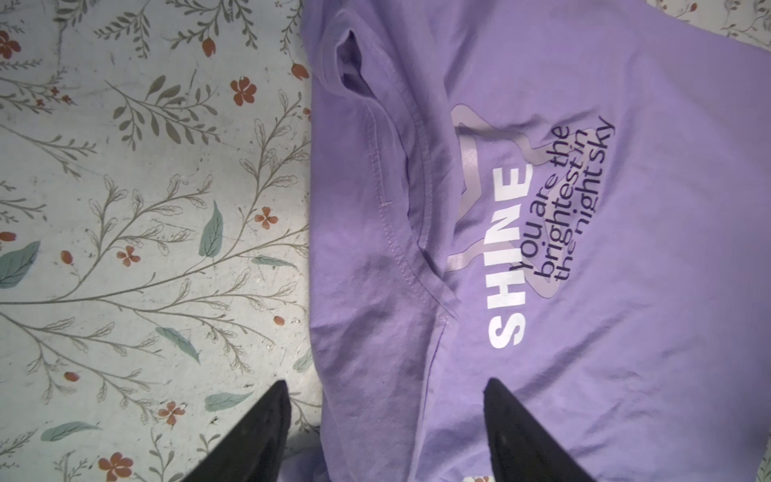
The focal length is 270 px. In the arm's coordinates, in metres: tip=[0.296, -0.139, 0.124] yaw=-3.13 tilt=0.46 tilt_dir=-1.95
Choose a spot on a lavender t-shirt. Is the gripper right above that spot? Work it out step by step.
Lavender t-shirt: at (625, 292)
Going straight down, the gripper lands at: (357, 314)
Error right in the picture ≈ 0.250 m
Error up in the picture ≈ -0.001 m
Picture right, in the arm's axes = (cos(yaw), sin(yaw)) = (cos(-3.13), sin(-3.13)) = (-1.000, -0.012)
Picture up, in the arm's axes = (-sin(yaw), cos(yaw)) = (0.012, -1.000)
Move = error right · picture right + error up · picture up = 0.250 · (-1.000, -0.012) + (-0.001) · (0.012, -1.000) = (-0.250, -0.002) m
Goal = tip + move = (0.296, -0.139) + (-0.250, -0.002) = (0.046, -0.141) m
Length of the move = √((-0.250)² + (-0.002)²) = 0.250 m
Lined up (within 0.02 m)? 0.250 ≥ 0.02, so no
